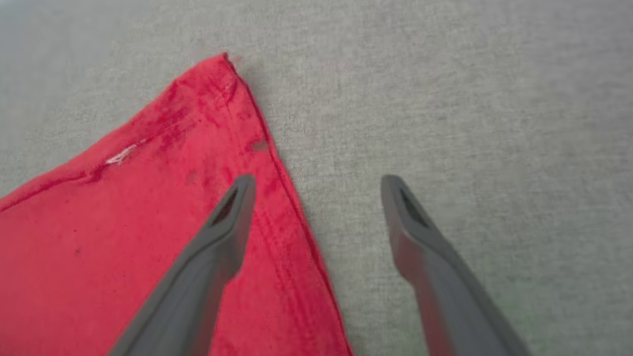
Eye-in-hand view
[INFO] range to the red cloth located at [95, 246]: 16.2cm
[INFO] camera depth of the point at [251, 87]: 17.9cm
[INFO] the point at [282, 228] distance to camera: 14.2cm
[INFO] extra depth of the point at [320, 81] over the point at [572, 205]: 4.7cm
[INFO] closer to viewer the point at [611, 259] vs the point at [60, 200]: the point at [611, 259]
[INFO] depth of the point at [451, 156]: 13.7cm
